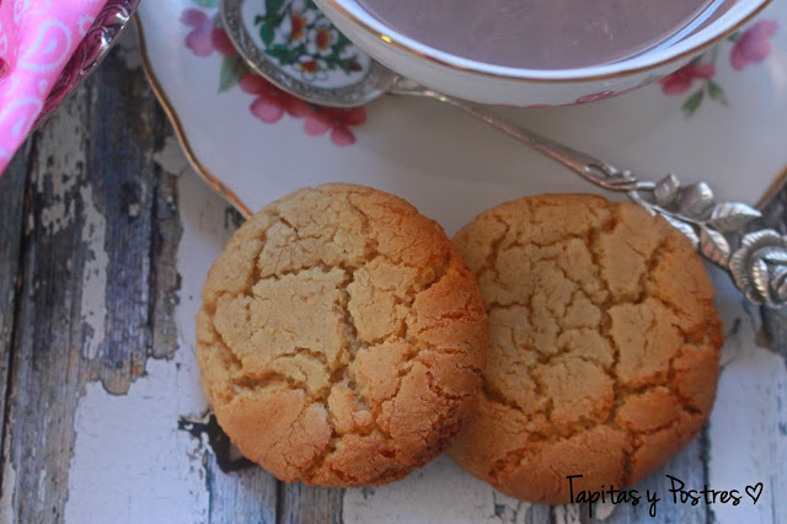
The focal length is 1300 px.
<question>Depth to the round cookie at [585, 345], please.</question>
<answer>The camera is 288 mm from the round cookie at [585, 345].</answer>
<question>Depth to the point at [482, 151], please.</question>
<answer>The camera is 311 mm from the point at [482, 151].</answer>
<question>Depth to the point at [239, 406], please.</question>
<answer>The camera is 287 mm from the point at [239, 406].</answer>
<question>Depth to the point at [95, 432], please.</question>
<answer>The camera is 301 mm from the point at [95, 432].</answer>
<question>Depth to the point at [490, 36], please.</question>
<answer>The camera is 280 mm from the point at [490, 36].</answer>
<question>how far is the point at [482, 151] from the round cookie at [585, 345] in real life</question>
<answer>Roughly 54 mm.</answer>
